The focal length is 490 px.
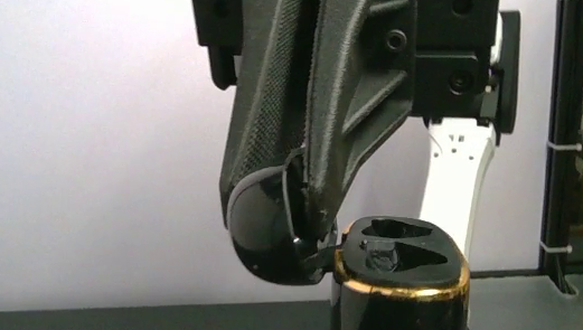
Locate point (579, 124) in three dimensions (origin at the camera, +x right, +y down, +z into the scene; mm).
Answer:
(395, -55, 640)

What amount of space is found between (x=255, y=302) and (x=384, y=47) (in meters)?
0.652

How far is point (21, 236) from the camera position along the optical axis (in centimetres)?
77.0

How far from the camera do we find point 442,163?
0.465 metres

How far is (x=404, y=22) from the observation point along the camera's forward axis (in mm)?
140

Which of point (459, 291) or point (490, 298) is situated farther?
point (490, 298)

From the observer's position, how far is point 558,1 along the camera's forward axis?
0.610m

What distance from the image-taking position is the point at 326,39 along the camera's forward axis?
0.106 m

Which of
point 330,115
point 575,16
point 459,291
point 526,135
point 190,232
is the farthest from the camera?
point 190,232

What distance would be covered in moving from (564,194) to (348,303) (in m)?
0.721

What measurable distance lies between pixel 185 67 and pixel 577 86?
0.535 metres

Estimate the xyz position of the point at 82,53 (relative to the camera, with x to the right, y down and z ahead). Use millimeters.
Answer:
(-288, -155, 683)

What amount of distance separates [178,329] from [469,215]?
446 mm

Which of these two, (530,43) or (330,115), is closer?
(330,115)

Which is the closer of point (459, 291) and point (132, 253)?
point (459, 291)

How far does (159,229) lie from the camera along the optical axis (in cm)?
75.2

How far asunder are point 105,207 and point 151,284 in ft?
0.459

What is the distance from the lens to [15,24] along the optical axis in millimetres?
676

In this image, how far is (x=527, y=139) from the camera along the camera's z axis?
0.675m

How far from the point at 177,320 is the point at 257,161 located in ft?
2.208

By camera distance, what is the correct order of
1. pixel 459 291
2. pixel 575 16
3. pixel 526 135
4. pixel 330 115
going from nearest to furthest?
pixel 459 291, pixel 330 115, pixel 575 16, pixel 526 135

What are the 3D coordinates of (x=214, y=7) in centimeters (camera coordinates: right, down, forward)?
(-2.6, -5.4, 16.5)

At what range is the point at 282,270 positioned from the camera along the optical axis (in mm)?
85
